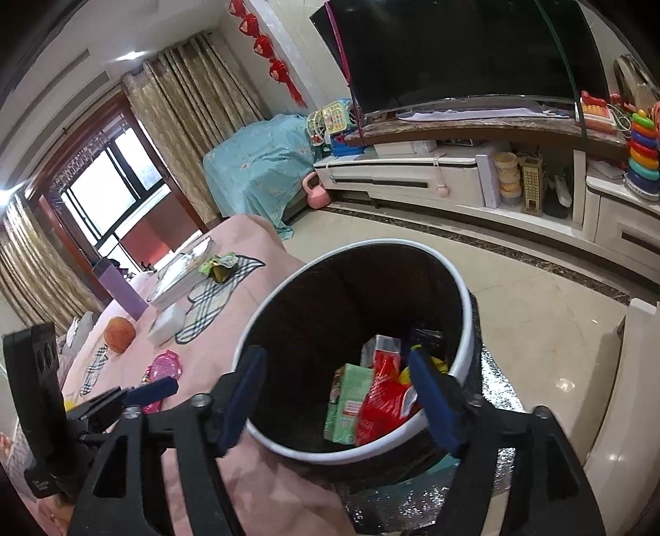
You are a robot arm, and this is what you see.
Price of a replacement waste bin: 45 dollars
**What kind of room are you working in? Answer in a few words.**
A home living room

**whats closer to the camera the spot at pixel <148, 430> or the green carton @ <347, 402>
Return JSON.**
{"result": "spot at pixel <148, 430>"}

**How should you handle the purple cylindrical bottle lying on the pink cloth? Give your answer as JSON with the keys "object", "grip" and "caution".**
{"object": "purple cylindrical bottle", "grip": "close the jaws gently around the middle of its body", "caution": "keep it steady in case it holds liquid, and avoid knocking the things beside it"}

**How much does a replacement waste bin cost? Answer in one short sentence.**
A replacement waste bin costs 45 dollars.

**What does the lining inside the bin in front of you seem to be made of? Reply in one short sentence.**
It seems to be made of thin dark plastic, like a bin bag.

